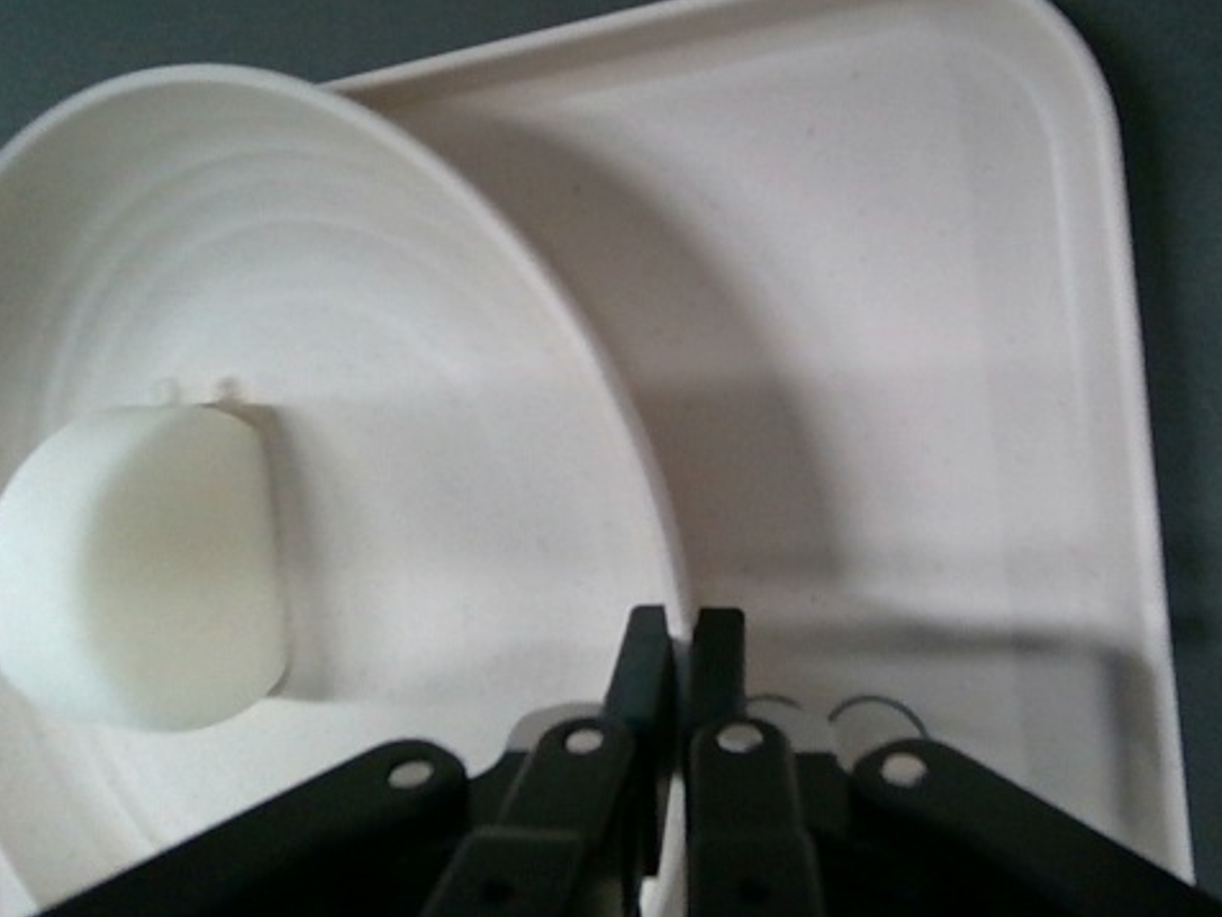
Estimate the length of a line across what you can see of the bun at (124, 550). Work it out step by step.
Physical size ~ 6.1 cm
Opposite edges: (109, 409), (145, 731)
Apparent size = sqrt((145 - 109)**2 + (731 - 409)**2) = 324 px
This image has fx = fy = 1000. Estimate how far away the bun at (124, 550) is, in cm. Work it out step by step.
Distance from the camera = focal length * physical size / apparent size = 1000 * 6.1 / 324 = 18.8 cm
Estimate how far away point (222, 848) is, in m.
0.100
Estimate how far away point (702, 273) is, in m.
0.176
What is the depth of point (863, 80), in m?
0.163
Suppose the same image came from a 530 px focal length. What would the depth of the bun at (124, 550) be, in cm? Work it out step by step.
Distance from the camera = focal length * physical size / apparent size = 530 * 6.1 / 324 = 10.0 cm
